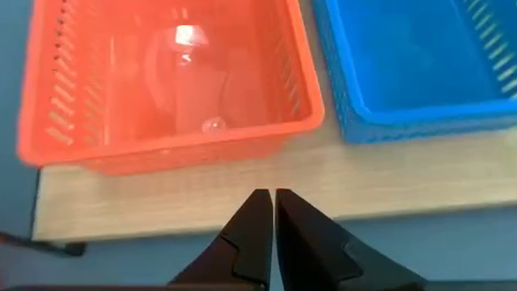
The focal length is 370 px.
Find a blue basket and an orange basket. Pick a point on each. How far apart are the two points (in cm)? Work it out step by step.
Blue basket: at (466, 47), depth ≈ 21.5 cm
Orange basket: at (172, 80), depth ≈ 21.2 cm
Difference across the image ≈ 17.3 cm
Depth difference = 21.5 − 21.2 = 0.3 cm
Distance = √(difference across the image² + depth difference²) = √(17.3² + 0.3²) = 17.3 cm
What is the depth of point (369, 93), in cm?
20.4
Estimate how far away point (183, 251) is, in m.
0.213
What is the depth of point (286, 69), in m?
0.167
